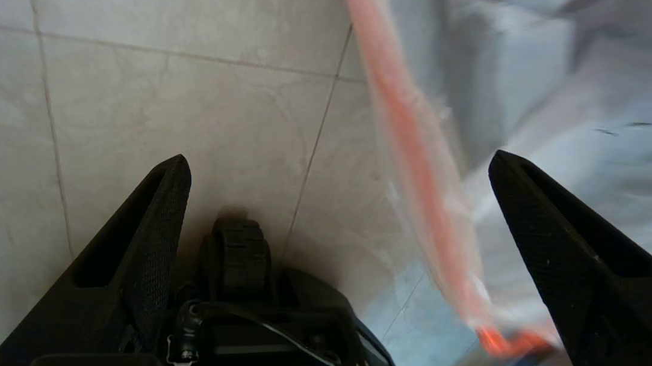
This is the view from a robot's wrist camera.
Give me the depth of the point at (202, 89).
428 millimeters.

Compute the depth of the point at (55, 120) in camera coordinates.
403 millimeters.

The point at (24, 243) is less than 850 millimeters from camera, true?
Yes.

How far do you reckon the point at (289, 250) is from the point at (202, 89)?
307 millimeters.

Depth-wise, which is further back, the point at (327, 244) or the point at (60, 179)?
The point at (327, 244).

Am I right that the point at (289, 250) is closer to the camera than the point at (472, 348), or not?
Yes.

